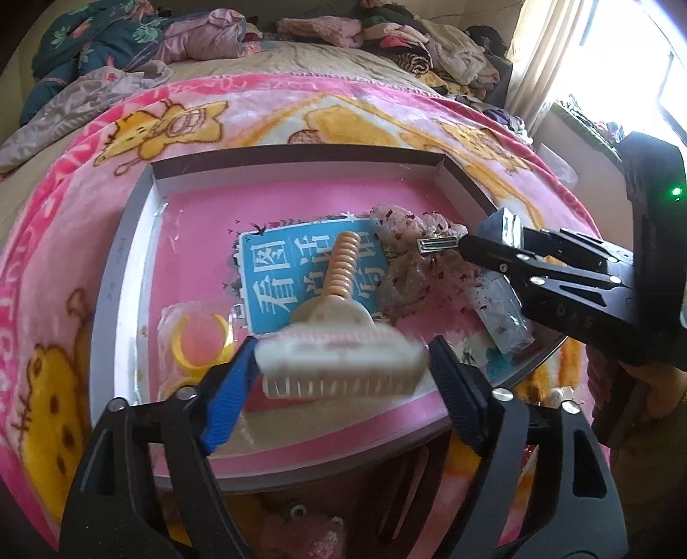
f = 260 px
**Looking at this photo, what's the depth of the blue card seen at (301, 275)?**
Its depth is about 17.1 centimeters.

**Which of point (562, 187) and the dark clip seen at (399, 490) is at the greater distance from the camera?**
The more distant is point (562, 187).

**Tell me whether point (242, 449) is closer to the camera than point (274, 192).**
Yes

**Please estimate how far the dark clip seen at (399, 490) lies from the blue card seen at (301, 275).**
Straight line: 14.3 centimeters.

